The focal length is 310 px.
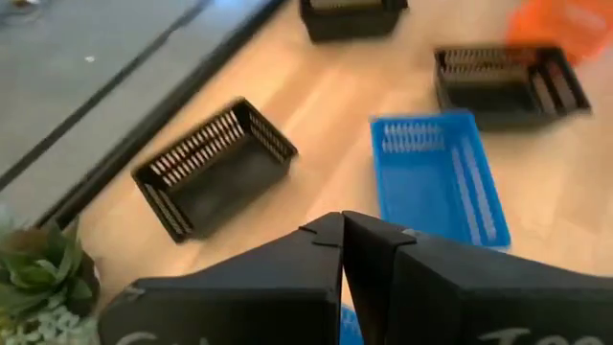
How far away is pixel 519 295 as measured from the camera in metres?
0.04

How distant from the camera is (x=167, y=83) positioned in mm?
1581

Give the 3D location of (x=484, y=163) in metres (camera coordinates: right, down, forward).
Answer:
(0.187, -0.013, 0.328)

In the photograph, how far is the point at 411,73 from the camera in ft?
1.57

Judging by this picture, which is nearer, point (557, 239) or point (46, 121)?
point (557, 239)

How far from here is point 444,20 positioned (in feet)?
1.75

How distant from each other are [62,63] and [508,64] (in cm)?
209.7

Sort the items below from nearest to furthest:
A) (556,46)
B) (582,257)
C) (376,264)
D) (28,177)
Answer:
1. (376,264)
2. (582,257)
3. (556,46)
4. (28,177)

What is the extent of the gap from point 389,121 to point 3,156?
181.9 centimetres

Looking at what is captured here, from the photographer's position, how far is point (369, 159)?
414 mm

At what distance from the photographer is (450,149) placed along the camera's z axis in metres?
0.40

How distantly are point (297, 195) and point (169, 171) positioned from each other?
0.16 m

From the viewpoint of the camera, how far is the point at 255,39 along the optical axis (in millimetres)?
530

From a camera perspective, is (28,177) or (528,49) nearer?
(528,49)

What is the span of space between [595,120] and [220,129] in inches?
20.33

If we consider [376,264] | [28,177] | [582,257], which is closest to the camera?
[376,264]

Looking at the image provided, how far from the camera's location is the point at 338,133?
0.43 metres

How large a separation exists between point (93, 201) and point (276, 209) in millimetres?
242

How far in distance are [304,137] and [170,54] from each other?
1581 mm

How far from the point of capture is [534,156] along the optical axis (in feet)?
1.33

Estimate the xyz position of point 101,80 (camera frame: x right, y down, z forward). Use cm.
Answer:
(-109.1, -49.4, 160.8)

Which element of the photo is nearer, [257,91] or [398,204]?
[398,204]

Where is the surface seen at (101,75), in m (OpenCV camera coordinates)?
(-1.104, -0.530, 1.627)
